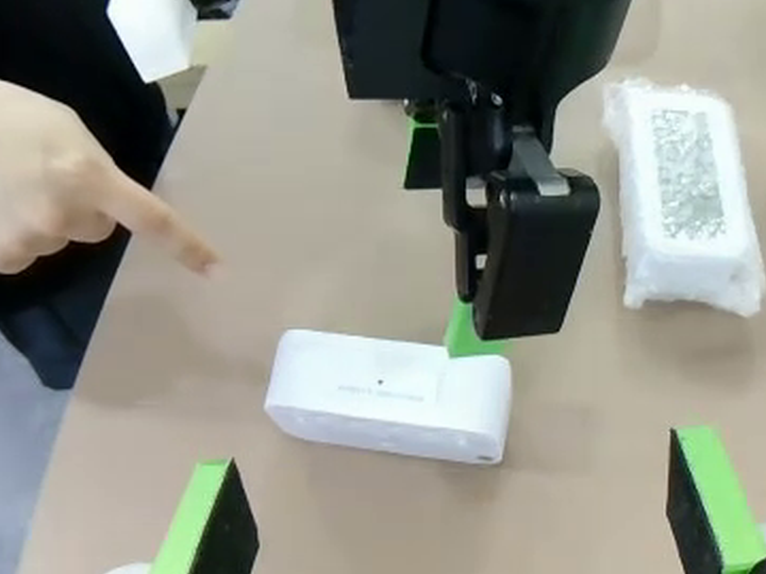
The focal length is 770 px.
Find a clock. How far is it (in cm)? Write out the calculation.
Position in the image: (392, 396)
Endpoints: (272, 378), (510, 412)
Span in pixels = √((510 − 272)² + (412 − 378)²) = 240 px
Physical span ≈ 13.3 cm
Depth = focal length × physical span ÷ span in pixels = 770 × 13.3 ÷ 240 = 42.7 cm
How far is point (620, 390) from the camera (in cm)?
47.6
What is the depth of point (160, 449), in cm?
47.4
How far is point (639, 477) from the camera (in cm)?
44.3
